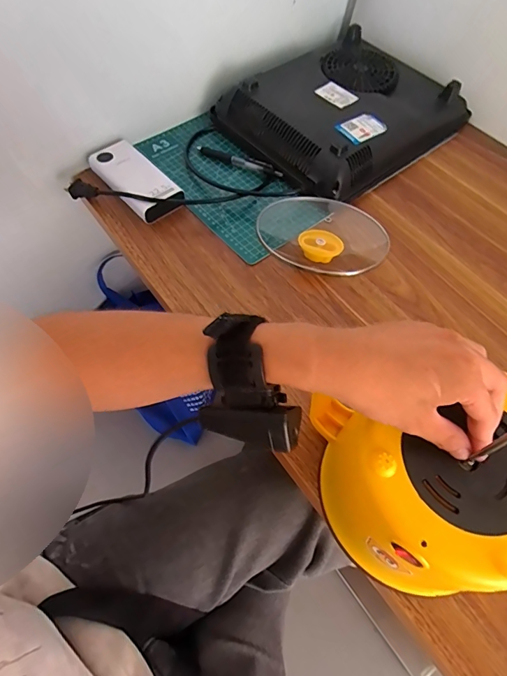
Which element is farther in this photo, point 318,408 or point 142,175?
point 142,175

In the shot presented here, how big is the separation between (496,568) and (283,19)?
0.792m

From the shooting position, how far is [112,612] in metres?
0.398

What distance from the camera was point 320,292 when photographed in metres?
0.507

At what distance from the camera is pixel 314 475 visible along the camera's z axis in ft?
1.286

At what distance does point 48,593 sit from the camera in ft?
1.343

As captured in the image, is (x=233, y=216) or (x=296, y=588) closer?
(x=233, y=216)

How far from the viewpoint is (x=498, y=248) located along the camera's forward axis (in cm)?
54.7

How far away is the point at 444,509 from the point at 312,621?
3.023 feet

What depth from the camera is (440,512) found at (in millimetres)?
267

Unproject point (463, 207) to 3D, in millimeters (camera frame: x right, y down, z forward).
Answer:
(307, -192, 587)

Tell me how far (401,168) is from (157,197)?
371 millimetres

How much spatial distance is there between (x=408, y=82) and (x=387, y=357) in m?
0.655

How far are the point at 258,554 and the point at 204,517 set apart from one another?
0.241 ft

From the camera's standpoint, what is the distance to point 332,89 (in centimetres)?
62.0

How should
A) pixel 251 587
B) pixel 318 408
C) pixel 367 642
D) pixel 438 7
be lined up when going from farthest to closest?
pixel 367 642 → pixel 438 7 → pixel 251 587 → pixel 318 408

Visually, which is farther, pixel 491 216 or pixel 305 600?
pixel 305 600

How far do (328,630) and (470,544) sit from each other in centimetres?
92.6

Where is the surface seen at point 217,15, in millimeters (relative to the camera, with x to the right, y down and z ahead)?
(-51, -456, 566)

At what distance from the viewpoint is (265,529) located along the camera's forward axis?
44.1cm

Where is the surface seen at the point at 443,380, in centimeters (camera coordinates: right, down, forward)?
(11.3, 2.6, 23.9)

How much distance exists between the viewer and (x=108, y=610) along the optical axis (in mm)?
396

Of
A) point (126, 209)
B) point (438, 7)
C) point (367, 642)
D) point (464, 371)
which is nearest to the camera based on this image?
point (464, 371)
